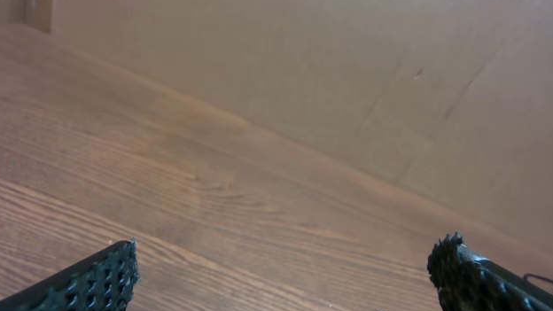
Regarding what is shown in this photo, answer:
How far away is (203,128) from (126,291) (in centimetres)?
45.4

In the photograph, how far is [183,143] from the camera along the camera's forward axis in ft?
1.508

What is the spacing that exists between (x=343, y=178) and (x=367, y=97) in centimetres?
17.3

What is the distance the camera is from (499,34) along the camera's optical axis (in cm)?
51.9

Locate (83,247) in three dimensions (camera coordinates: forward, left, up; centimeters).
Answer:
(25.7, 17.4, -8.3)

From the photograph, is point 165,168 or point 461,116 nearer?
point 165,168

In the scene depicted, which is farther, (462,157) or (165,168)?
(462,157)

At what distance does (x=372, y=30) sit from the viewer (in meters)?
0.536

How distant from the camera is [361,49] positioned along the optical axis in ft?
1.809

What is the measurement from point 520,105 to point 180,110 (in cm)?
66.9

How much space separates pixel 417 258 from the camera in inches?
17.69

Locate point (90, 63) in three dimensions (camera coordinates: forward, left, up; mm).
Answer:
(560, 365, 181)

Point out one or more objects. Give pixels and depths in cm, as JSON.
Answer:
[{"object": "tan wall", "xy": [347, 67], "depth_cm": 56.8}]

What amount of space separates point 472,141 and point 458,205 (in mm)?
163

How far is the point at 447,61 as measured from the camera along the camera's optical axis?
547 millimetres

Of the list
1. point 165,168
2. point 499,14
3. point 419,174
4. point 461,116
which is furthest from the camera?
point 419,174

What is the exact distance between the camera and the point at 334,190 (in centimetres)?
52.5

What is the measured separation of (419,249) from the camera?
473 mm
